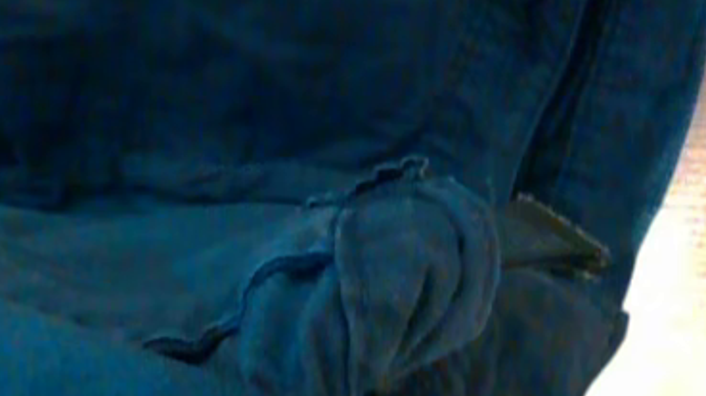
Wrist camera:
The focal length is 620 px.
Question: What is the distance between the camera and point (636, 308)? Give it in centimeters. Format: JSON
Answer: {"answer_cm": 28.7}

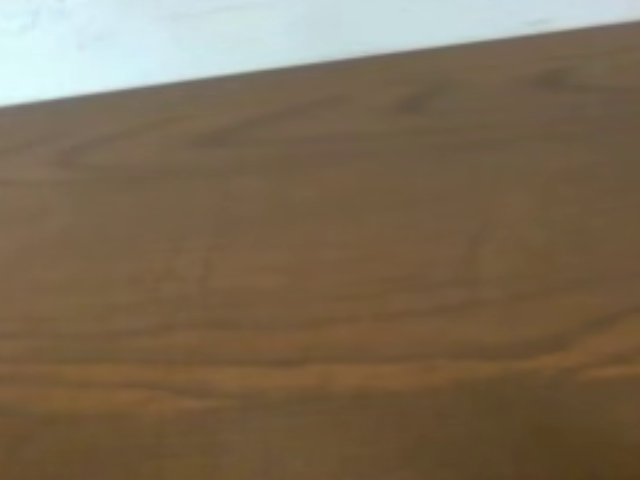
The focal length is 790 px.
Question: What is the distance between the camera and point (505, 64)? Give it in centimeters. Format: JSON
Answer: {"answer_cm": 56.6}

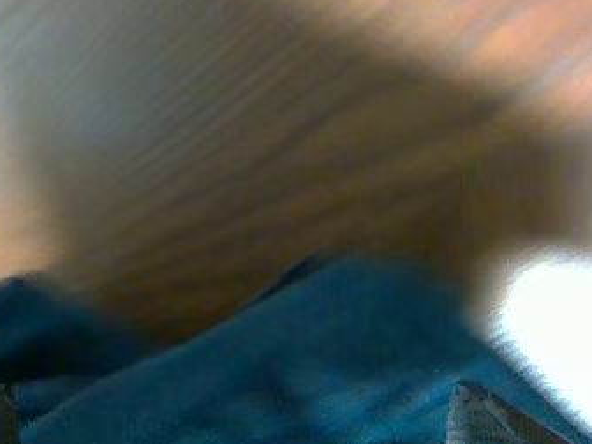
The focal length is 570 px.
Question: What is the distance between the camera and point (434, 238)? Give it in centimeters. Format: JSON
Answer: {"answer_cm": 24.2}

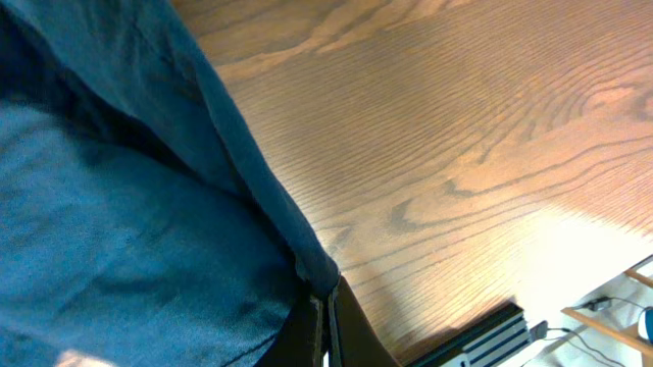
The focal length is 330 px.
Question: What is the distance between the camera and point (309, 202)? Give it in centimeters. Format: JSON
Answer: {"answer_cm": 34.8}

